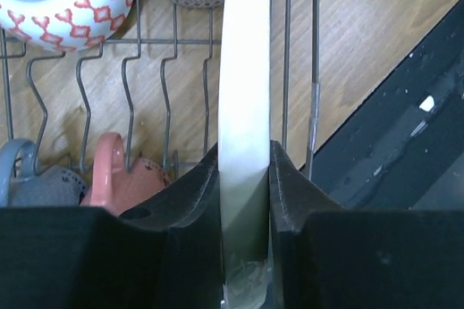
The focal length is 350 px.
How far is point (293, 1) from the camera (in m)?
0.332
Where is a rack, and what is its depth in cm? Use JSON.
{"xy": [289, 19], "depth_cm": 33.3}
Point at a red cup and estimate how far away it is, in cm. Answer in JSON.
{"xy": [119, 175], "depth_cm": 25.0}
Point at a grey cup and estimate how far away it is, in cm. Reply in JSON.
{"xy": [46, 188], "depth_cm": 26.1}
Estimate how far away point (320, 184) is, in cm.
36.2
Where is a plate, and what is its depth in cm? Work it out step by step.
Position in the image: (243, 54)
Edges: (218, 113), (269, 113)
Apparent size = 269 - 218 = 51 px
True size ≈ 1.6 cm
Depth = focal length × true size / apparent size = 350 × 1.6 / 51 = 11.0 cm
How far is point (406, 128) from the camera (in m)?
0.368
